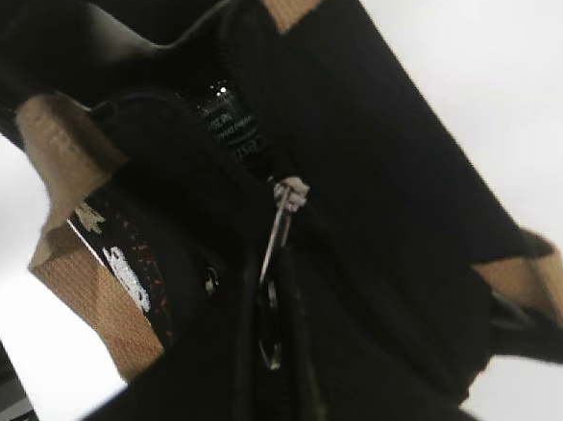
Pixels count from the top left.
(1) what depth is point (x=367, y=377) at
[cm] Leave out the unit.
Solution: 6.9
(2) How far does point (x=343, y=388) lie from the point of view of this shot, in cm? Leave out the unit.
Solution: 6.6
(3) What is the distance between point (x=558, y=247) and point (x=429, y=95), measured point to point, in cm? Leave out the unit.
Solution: 14.7
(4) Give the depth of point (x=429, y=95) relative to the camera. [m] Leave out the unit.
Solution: 0.335
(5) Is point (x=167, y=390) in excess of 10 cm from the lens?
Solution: no
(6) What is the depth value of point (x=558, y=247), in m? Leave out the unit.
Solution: 0.352
